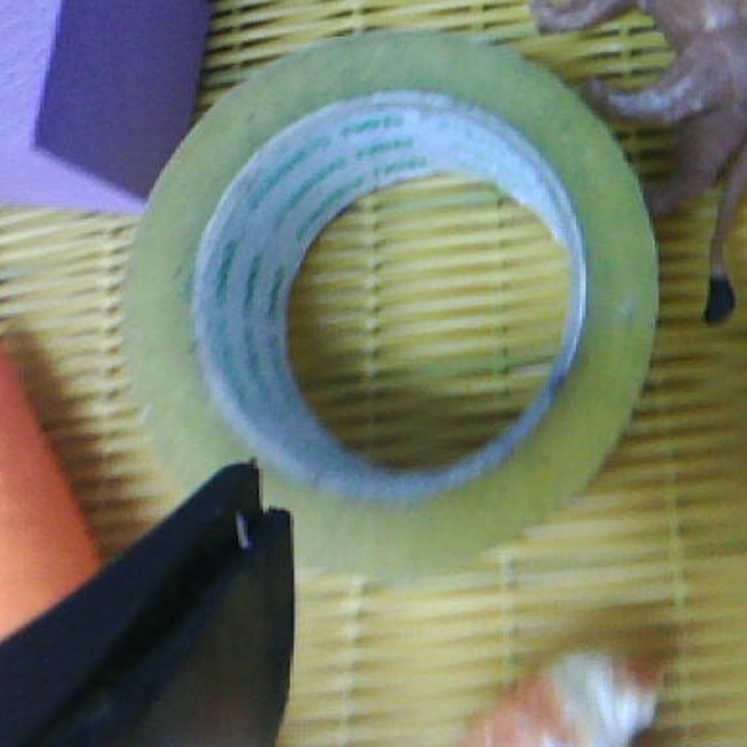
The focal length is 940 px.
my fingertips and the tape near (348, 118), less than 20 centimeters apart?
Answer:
yes
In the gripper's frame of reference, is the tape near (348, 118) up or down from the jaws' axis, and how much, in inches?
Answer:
1.1 inches up
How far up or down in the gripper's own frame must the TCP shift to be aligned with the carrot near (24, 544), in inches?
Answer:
2.4 inches down
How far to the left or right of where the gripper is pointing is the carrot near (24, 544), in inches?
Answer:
4.3 inches to the left
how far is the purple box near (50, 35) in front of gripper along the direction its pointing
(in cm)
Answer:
10.5 centimeters
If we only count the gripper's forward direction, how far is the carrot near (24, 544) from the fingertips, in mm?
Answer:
78 millimeters
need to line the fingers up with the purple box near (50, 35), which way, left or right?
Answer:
left
